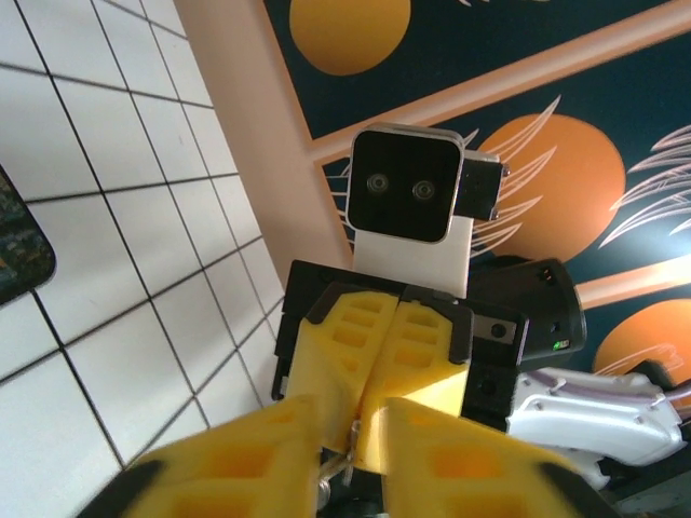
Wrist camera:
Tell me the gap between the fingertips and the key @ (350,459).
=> Roughly 0.014 meters.
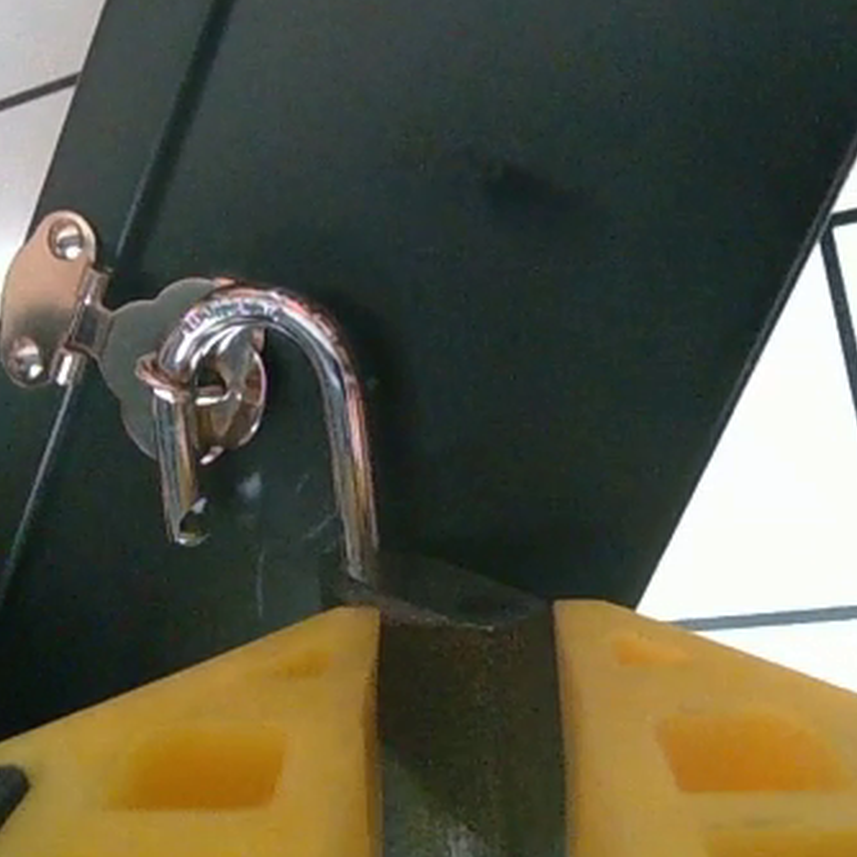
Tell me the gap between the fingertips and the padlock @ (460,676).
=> Roughly 0.007 meters.
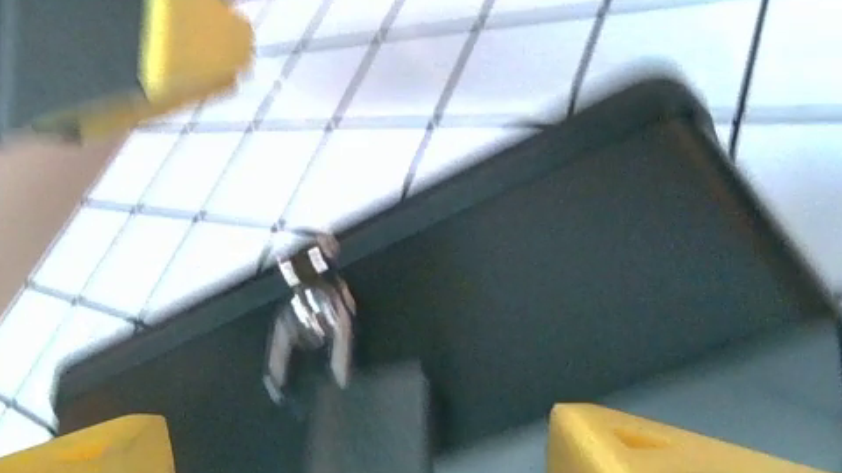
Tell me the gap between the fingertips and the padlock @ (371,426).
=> Roughly 0.076 meters.
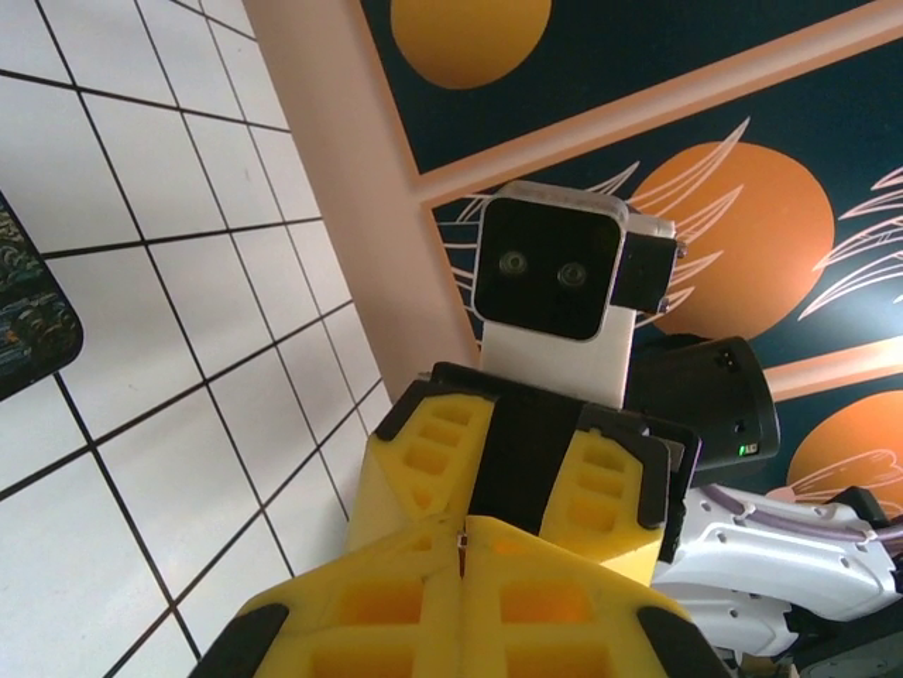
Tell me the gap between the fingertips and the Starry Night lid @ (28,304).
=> Roughly 0.175 meters.
